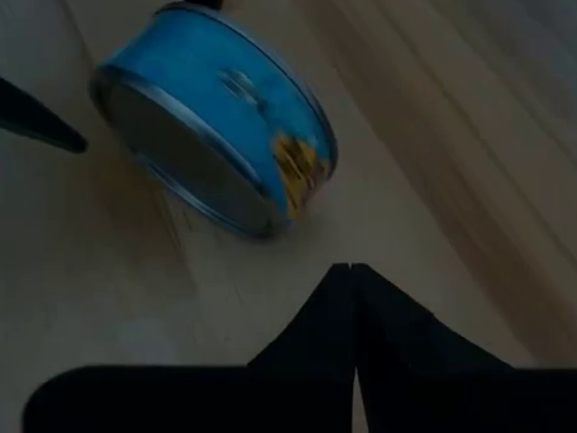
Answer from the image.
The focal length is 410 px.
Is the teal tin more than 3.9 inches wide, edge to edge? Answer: Nope
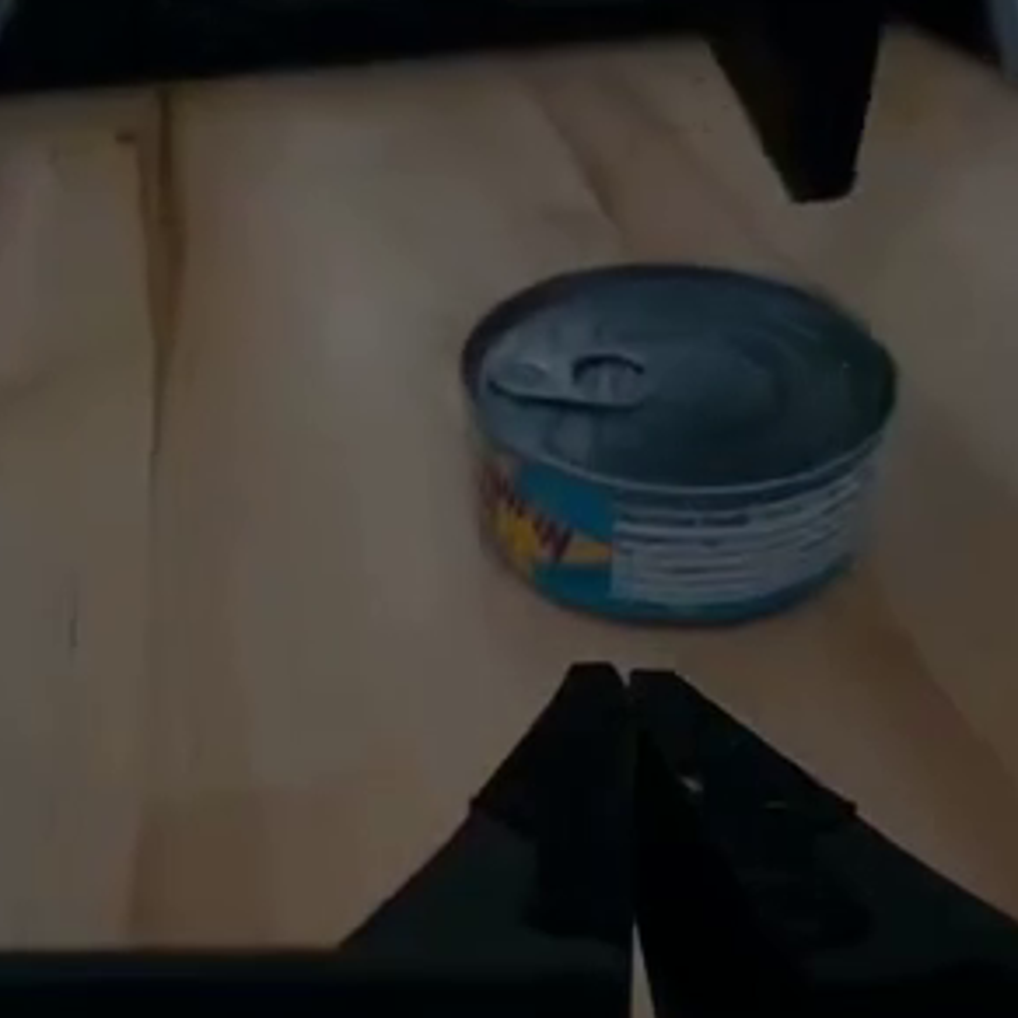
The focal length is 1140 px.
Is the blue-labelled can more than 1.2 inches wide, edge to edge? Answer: Yep
